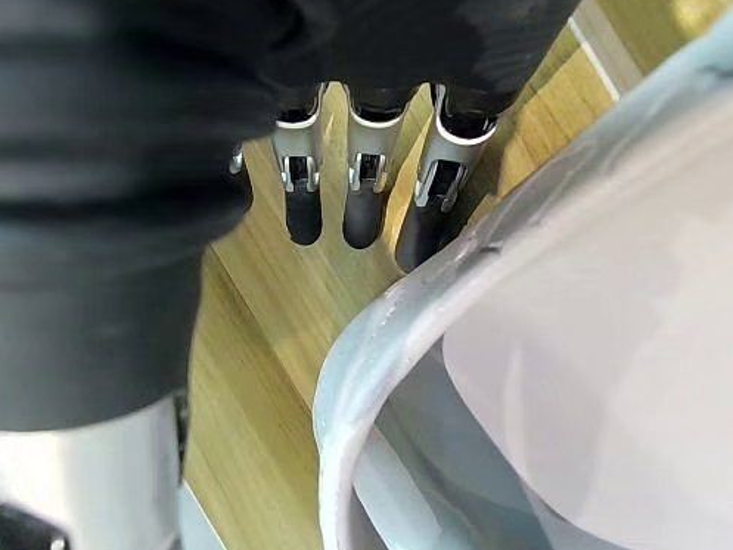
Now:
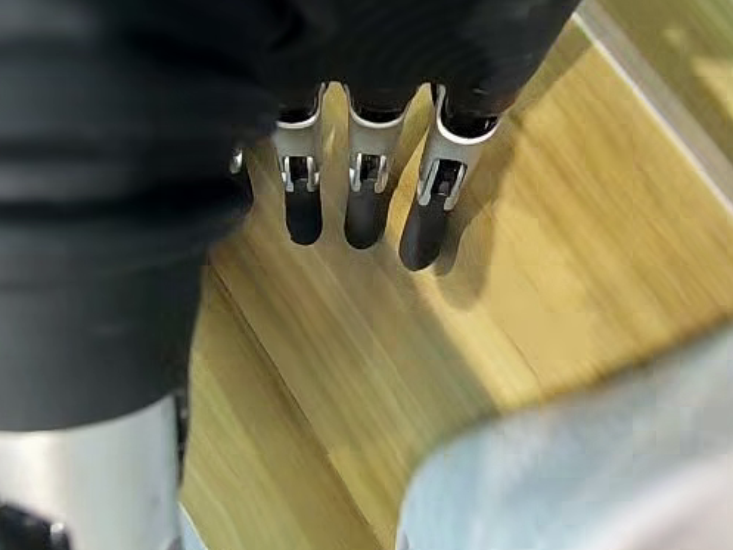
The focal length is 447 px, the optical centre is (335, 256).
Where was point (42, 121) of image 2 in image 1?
on the gripper
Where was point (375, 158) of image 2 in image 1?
on the gripper
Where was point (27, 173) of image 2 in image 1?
on the gripper
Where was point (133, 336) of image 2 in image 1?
on the gripper
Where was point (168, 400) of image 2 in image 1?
on the gripper
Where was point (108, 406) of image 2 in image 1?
on the gripper
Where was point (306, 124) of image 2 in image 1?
on the gripper
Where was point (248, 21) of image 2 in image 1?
on the gripper
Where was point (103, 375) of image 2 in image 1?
on the gripper
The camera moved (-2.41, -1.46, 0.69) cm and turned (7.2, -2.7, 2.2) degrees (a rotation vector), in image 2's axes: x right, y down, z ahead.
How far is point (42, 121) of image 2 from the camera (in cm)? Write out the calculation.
Same point in image 1: it moves with the camera, so can't triangulate
Depth ~ 4.0 cm
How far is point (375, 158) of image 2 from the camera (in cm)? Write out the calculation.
Same point in image 1: it moves with the camera, so can't triangulate
Depth ~ 13.2 cm
